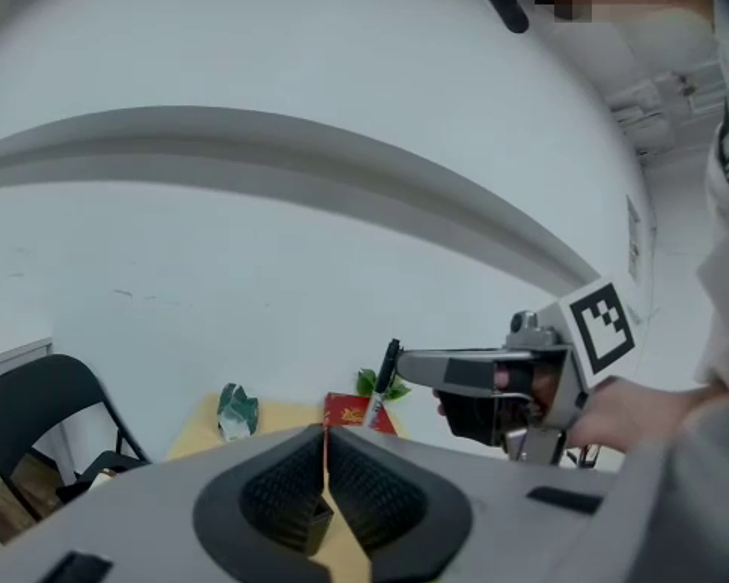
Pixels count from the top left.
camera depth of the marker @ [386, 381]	19 centimetres.
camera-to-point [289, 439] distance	8 centimetres.
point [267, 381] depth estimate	61 centimetres.
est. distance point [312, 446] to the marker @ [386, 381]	12 centimetres.
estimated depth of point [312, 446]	8 centimetres.
